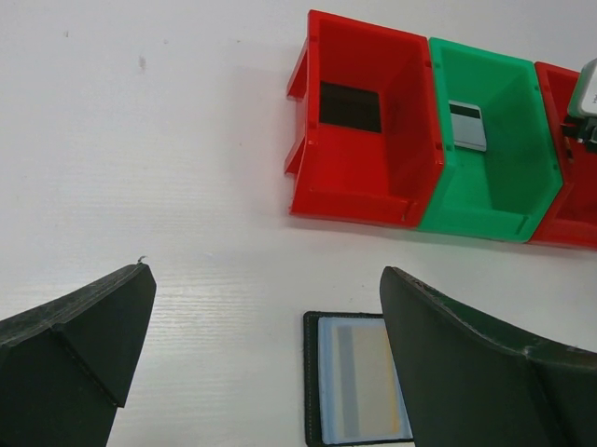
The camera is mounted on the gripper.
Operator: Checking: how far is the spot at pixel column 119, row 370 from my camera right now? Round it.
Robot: Looks like 12 cm.
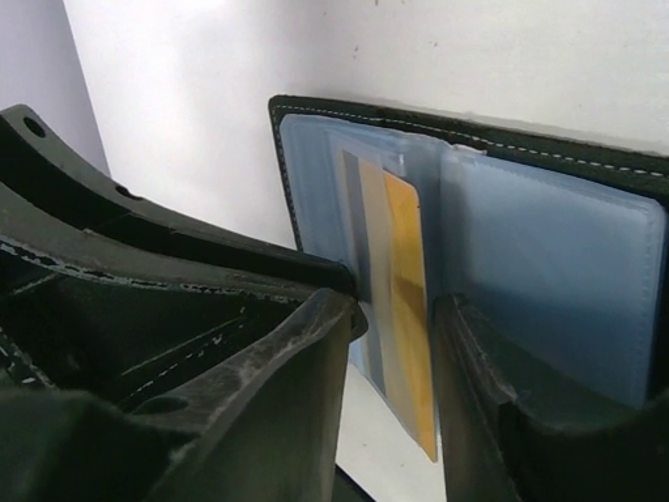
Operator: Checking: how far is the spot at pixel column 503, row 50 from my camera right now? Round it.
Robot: Looks like 12 cm.
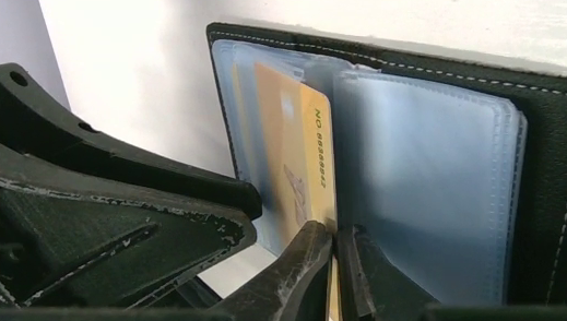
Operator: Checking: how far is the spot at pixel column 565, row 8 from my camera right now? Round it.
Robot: Looks like 9 cm.
